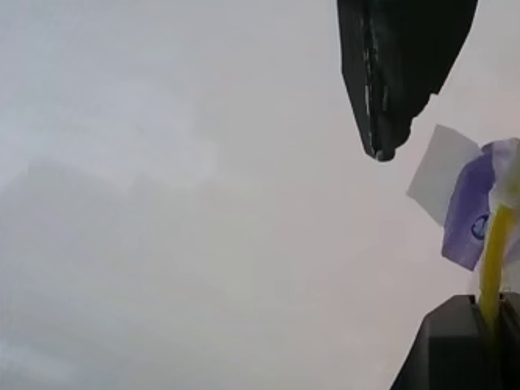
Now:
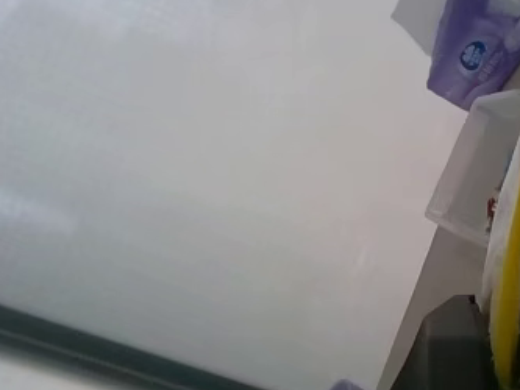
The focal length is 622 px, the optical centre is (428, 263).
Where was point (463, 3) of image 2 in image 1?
[471, 184]
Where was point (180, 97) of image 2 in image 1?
[216, 268]
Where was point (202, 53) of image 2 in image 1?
[237, 229]
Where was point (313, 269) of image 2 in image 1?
out of view
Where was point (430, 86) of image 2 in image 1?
[444, 253]
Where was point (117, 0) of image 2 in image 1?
[165, 188]
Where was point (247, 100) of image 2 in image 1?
[277, 268]
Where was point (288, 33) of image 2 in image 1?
[314, 208]
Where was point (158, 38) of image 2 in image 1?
[199, 218]
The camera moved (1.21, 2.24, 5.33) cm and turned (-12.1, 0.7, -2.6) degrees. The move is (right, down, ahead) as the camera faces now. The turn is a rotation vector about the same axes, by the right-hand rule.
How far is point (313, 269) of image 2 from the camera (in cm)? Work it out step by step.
Match in image 1: out of view, so can't triangulate
Depth ≈ 82.1 cm
